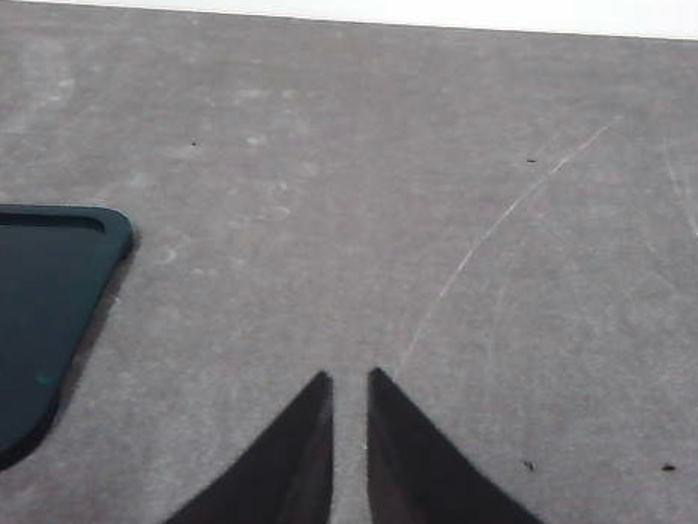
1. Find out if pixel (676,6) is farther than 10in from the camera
Yep
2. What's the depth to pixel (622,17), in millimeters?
Approx. 686mm
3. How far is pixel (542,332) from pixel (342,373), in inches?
Approx. 3.9in
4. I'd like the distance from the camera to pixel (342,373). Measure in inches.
Approx. 11.3in
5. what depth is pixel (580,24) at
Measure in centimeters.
Approx. 69.1cm
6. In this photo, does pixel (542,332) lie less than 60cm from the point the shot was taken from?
Yep
